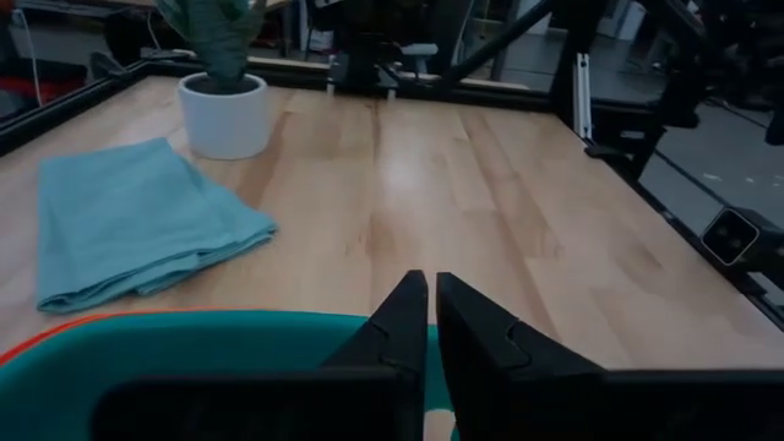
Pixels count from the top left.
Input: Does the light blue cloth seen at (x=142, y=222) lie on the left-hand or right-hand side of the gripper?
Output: left
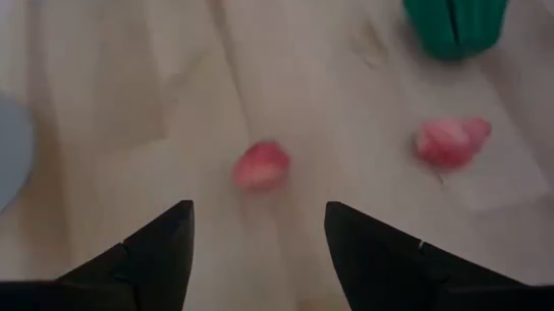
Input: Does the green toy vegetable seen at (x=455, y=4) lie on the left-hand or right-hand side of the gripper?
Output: right
